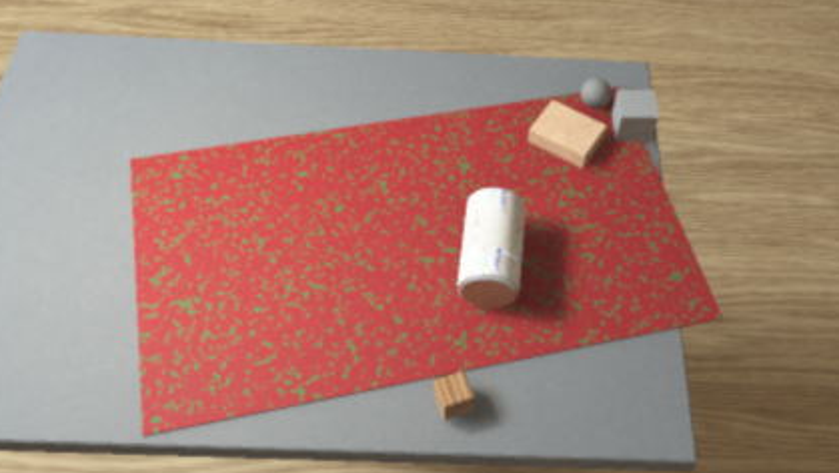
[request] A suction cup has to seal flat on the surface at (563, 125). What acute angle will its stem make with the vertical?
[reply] approx. 0°
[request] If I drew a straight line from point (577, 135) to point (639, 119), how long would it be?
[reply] approx. 0.079 metres
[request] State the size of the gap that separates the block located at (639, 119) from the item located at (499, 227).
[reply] approx. 0.181 metres
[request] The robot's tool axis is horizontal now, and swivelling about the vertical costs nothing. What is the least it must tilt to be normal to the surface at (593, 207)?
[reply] approx. 90°
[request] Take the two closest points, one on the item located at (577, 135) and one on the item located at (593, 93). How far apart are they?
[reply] approx. 0.025 metres
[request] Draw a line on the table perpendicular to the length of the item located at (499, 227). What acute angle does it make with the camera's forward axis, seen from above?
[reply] approx. 83°
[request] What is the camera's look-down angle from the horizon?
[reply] approx. 55°
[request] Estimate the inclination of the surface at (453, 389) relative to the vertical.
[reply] approx. 89°
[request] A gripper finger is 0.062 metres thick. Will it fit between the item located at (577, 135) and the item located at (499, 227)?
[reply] yes
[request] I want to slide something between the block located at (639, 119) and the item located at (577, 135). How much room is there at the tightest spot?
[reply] approx. 0.014 metres
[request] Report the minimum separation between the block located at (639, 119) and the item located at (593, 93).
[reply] approx. 0.009 metres
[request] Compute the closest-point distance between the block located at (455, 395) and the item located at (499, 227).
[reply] approx. 0.090 metres
